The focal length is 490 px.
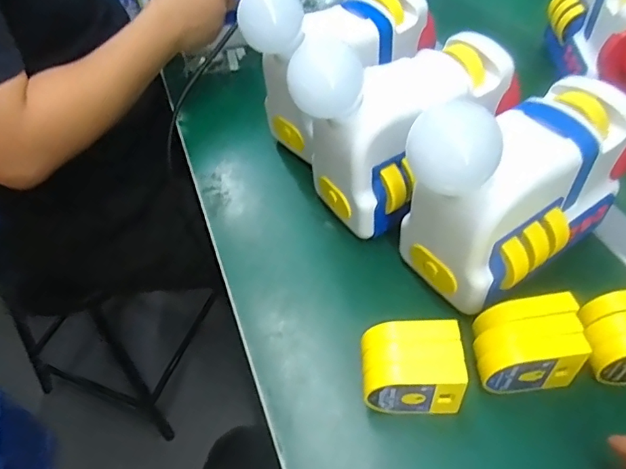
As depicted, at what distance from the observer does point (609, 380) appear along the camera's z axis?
37.8 cm

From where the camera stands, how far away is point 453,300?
0.42 metres

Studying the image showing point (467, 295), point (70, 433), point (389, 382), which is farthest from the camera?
point (70, 433)

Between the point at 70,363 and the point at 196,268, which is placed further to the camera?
the point at 70,363

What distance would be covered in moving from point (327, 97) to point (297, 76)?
2.8 cm

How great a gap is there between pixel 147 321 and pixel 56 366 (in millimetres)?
229

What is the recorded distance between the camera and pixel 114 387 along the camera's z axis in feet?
3.95

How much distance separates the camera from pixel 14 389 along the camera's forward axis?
1148 millimetres

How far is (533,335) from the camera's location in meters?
0.36

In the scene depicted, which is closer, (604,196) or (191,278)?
(604,196)

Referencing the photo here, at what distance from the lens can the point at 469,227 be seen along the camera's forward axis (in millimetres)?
357

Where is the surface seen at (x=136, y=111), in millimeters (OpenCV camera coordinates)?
(-250, -174, 701)

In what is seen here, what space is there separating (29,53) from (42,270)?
0.39 m

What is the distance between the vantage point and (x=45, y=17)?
0.59m

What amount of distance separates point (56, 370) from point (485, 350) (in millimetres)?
1122

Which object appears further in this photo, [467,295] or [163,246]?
[163,246]

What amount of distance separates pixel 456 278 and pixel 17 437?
0.91m

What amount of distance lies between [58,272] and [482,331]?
0.72 m

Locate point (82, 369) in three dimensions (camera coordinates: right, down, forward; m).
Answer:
(-0.558, 0.325, 1.195)

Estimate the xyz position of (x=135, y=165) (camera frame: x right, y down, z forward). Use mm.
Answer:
(-264, -103, 736)

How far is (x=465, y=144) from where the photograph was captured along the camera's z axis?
318 millimetres

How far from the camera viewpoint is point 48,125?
0.52m

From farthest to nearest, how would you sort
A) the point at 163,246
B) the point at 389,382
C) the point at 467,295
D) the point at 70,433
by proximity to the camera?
the point at 70,433 > the point at 163,246 > the point at 467,295 > the point at 389,382
